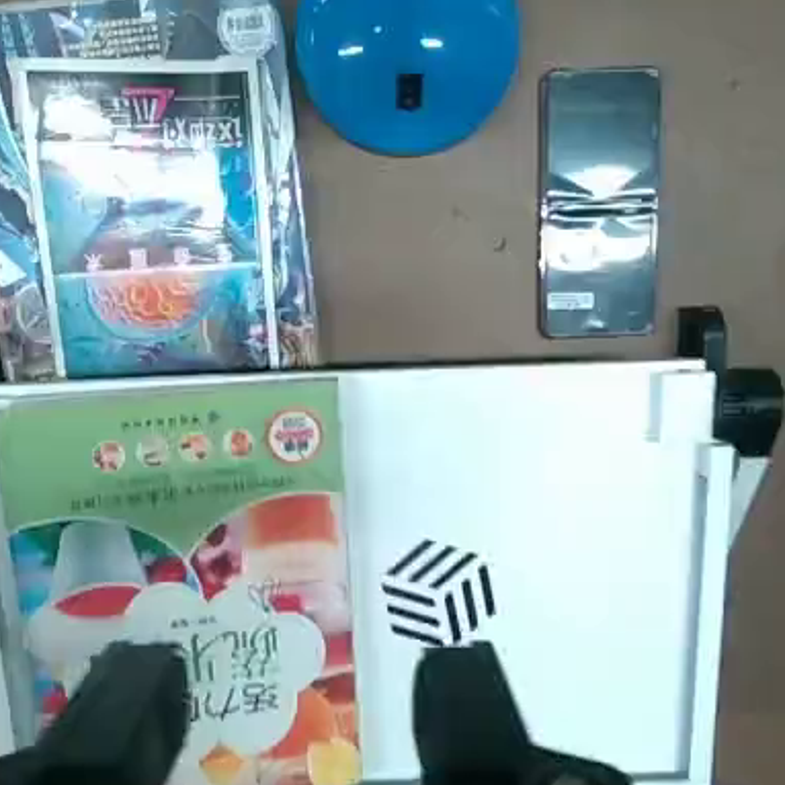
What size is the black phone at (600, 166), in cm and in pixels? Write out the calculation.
Actual size ≈ 16.5 cm
Edges: (600, 70), (600, 335)
Size in the image = 335 − 70 = 265 px
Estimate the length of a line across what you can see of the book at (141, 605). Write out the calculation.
Actual size ≈ 17.3 cm
Edges: (24, 618), (350, 584)
Size in the image = √((350 − 24)² + (618 − 584)²) = 328 px
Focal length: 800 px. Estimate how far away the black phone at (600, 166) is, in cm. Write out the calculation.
Depth = focal length × actual size ÷ size in the image = 800 × 16.5 ÷ 265 = 49.8 cm
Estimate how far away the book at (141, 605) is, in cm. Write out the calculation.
Depth = focal length × actual size ÷ size in the image = 800 × 17.3 ÷ 328 = 42.2 cm
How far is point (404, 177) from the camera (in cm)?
51.2
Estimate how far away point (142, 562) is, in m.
0.407
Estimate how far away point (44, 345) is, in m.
0.527
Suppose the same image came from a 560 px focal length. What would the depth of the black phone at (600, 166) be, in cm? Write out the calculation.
Depth = focal length × actual size ÷ size in the image = 560 × 16.5 ÷ 265 = 34.9 cm
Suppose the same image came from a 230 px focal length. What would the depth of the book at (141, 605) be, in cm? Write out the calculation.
Depth = focal length × actual size ÷ size in the image = 230 × 17.3 ÷ 328 = 12.1 cm
